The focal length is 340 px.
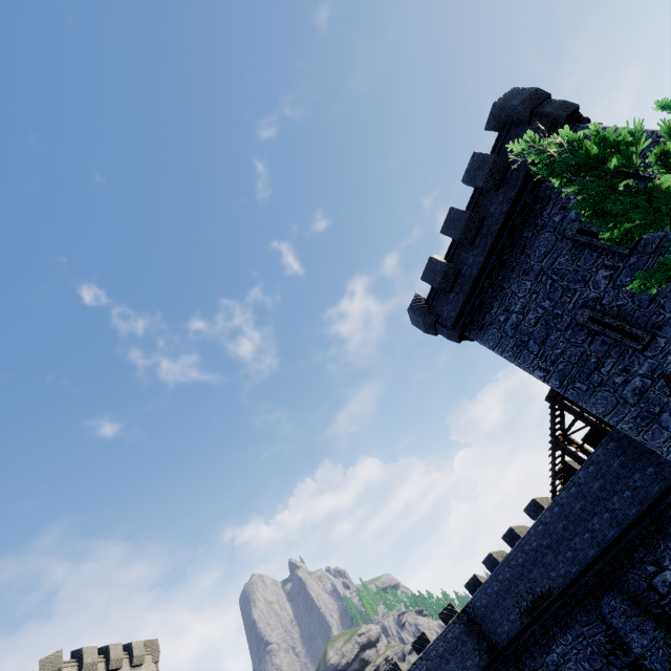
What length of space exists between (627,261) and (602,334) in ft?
9.18

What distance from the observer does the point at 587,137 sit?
42.9 feet

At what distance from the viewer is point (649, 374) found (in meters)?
12.0

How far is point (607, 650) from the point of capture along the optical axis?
16203 mm

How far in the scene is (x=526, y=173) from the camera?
47.1 feet

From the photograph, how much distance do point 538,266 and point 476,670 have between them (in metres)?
23.5

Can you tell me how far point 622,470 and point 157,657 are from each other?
1689 inches

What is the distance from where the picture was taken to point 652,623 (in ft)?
47.6

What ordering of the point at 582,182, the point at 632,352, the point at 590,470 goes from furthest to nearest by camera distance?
the point at 590,470
the point at 632,352
the point at 582,182

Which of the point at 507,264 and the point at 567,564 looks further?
the point at 567,564

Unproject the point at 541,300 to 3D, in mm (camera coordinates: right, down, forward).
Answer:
(8952, -1526, 14578)

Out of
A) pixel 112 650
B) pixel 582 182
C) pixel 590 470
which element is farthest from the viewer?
pixel 112 650

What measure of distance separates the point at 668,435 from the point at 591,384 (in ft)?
8.72

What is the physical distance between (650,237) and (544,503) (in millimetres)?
17827

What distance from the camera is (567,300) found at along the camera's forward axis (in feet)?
45.3

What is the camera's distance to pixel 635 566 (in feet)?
49.6

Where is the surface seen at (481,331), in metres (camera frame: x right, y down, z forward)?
(7.30, -0.18, 16.73)

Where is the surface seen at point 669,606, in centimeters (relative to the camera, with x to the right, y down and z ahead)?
(1438, 1167, 1445)

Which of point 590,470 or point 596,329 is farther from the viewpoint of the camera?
point 590,470

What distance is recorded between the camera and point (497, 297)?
16.0 m

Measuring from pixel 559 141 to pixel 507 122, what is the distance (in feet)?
32.8

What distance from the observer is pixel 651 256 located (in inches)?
464

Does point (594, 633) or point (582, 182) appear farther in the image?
point (594, 633)
